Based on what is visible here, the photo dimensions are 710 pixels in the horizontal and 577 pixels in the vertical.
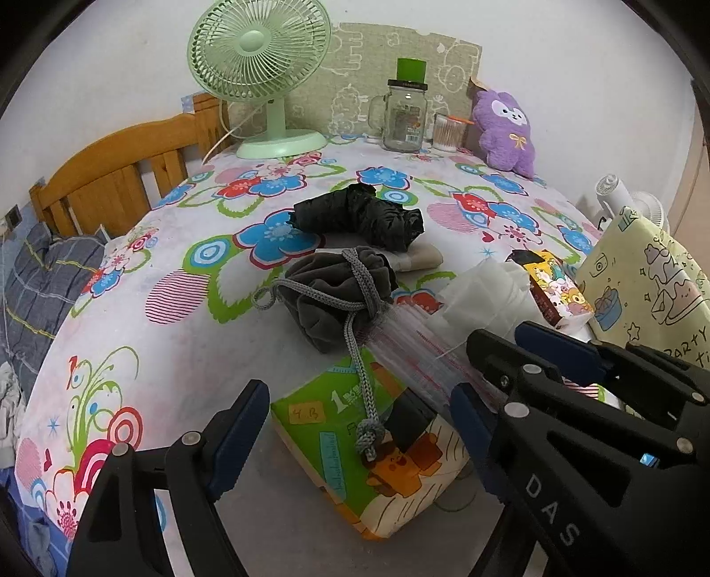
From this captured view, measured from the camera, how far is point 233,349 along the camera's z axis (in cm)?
14.5

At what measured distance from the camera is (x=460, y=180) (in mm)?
349

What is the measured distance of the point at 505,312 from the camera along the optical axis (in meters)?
0.123

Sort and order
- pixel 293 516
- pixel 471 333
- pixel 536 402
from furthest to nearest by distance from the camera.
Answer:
pixel 471 333, pixel 293 516, pixel 536 402

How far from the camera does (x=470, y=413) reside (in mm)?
82

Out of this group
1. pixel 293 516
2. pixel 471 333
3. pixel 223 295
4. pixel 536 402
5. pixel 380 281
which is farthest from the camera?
pixel 223 295

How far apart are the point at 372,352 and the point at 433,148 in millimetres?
538

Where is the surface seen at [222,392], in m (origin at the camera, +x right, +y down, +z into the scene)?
(-0.071, 0.043, 0.126)

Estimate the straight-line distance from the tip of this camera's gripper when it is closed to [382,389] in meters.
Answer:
0.024

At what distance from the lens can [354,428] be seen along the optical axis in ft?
0.314

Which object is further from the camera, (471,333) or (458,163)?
(458,163)

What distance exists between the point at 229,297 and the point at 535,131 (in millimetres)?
767

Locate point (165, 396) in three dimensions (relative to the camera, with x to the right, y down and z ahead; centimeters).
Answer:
(-10.7, 4.8, 11.9)

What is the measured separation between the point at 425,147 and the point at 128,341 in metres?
0.582

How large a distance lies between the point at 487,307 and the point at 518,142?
0.498 m

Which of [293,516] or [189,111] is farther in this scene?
[189,111]

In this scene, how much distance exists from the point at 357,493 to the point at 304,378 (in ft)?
0.224

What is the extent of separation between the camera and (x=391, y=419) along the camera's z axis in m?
0.099

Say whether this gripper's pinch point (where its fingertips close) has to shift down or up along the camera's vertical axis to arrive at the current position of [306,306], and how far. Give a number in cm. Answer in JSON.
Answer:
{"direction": "up", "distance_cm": 3.7}

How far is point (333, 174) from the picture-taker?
0.331m

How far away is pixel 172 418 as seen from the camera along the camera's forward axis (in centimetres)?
11.2

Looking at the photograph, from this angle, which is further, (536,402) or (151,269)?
(151,269)

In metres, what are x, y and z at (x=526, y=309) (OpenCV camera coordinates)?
(0.089, -0.001, 0.124)

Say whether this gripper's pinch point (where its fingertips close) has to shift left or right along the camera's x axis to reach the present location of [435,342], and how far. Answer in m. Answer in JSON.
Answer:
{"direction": "right", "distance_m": 0.037}

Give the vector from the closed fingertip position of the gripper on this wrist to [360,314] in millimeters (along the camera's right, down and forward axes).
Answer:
(1, -33, 7)

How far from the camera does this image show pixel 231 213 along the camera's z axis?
0.253 meters
